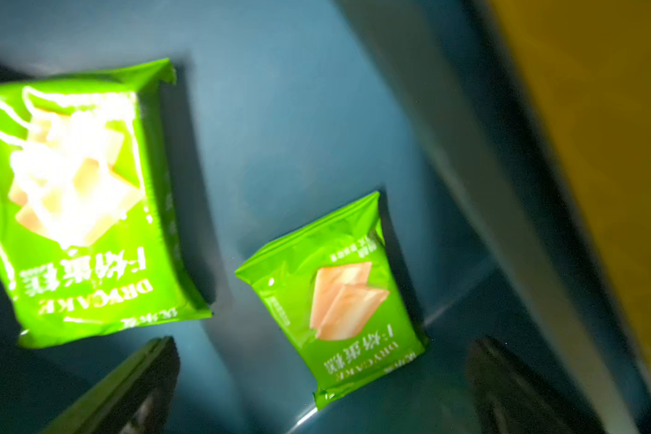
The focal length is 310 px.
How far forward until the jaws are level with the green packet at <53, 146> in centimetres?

~3.8 cm

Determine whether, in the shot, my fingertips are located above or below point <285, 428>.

above

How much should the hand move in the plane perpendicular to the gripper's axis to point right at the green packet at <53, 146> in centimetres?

9.6 cm to the left; 4.7 cm up

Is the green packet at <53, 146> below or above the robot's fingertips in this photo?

above

